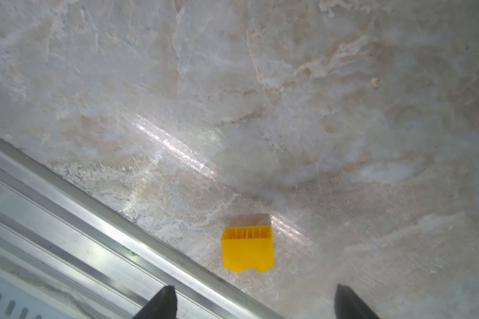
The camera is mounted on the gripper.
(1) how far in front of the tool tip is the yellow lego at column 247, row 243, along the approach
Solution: About 3.6 cm.
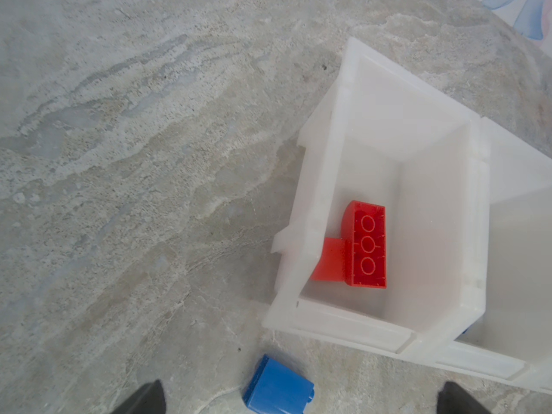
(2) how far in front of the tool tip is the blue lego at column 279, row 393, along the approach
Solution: About 6.3 cm.
